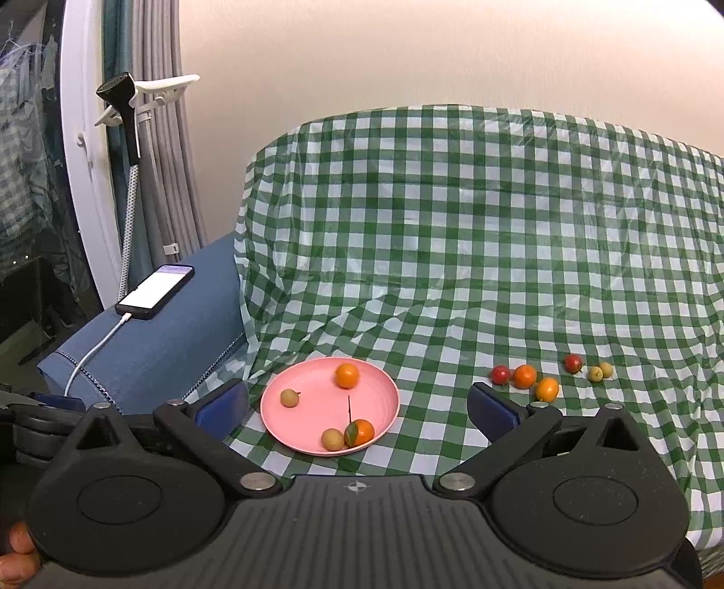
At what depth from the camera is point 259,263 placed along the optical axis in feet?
2.210

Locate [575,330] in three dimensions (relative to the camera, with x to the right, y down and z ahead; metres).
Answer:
(0.436, 0.053, 0.581)

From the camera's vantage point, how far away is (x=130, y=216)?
74.2 cm

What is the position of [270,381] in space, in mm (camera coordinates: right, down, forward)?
(-136, 119, 500)

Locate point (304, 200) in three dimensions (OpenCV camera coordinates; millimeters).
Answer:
(-130, -247, 776)

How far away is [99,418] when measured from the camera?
6.9cm

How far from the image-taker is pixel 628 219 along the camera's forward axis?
1.958 ft

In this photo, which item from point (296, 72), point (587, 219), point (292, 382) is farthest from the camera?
point (296, 72)

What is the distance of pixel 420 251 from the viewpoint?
0.753m

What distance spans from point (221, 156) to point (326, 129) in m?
0.480

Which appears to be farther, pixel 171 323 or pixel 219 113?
pixel 219 113

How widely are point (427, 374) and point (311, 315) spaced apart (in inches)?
11.15

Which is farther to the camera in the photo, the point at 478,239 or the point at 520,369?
the point at 478,239

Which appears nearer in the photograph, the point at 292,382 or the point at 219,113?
the point at 292,382

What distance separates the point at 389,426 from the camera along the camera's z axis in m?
0.420

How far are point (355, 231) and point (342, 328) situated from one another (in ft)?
0.796

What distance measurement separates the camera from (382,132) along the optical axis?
734 millimetres

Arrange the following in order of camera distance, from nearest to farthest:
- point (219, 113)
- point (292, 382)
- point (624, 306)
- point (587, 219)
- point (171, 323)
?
1. point (171, 323)
2. point (292, 382)
3. point (624, 306)
4. point (587, 219)
5. point (219, 113)

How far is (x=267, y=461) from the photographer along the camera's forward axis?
1.314 feet

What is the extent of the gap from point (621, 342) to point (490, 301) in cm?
30.0

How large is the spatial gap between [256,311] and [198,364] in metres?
0.185

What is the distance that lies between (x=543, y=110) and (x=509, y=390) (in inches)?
29.20

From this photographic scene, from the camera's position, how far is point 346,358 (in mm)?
557
